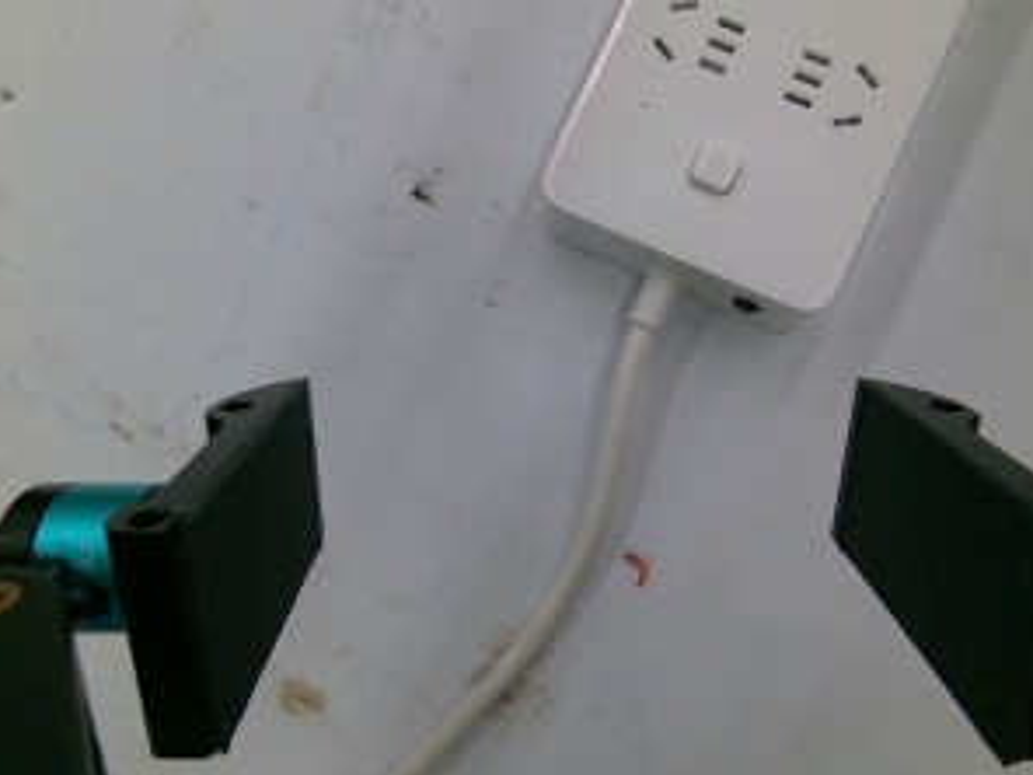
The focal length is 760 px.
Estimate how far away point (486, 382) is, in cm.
23.9
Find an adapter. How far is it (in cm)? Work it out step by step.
Pixel: (752, 96)
Opposite edges: (604, 48), (887, 176)
Size in pixels = √((887 - 604)² + (176 - 48)²) = 311 px
Real size ≈ 8.5 cm
Distance = focal length × real size / size in pixels = 760 × 8.5 / 311 = 20.8 cm
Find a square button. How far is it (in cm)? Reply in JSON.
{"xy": [717, 165], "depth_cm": 20.6}
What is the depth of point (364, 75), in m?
0.25
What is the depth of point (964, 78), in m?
0.23
